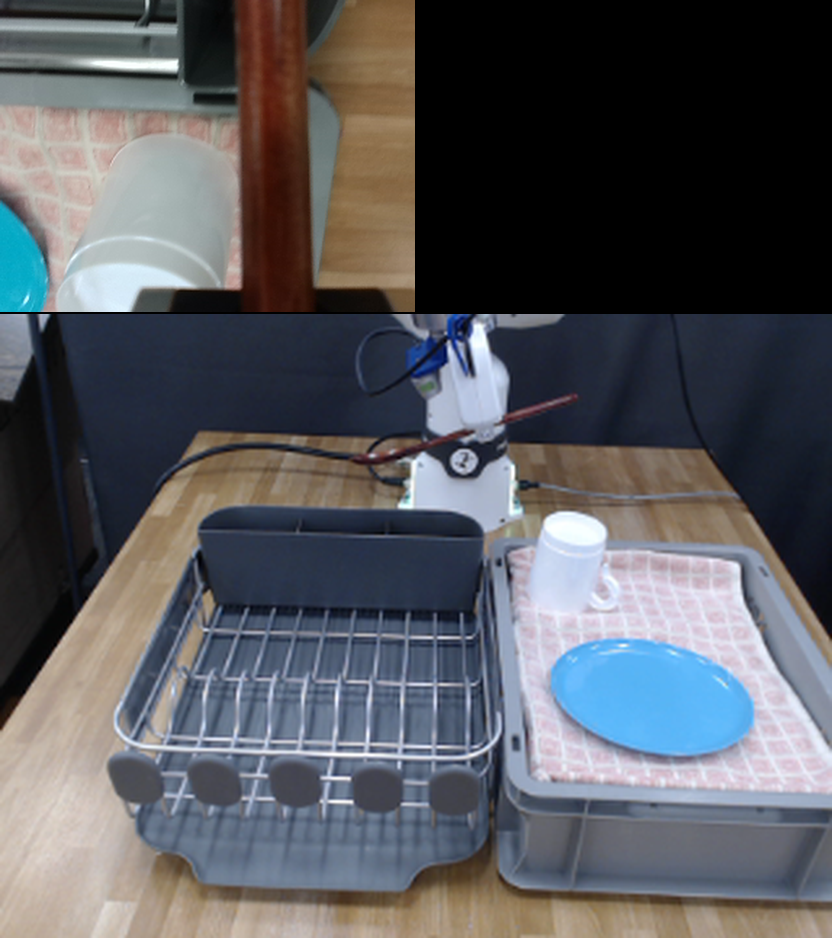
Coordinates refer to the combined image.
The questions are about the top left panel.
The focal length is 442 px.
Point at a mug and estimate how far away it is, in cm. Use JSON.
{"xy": [153, 227], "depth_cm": 17.5}
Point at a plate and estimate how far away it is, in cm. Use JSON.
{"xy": [12, 273], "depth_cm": 28.0}
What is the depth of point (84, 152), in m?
0.232
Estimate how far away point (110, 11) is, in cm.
25.6
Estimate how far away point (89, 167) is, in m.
0.239
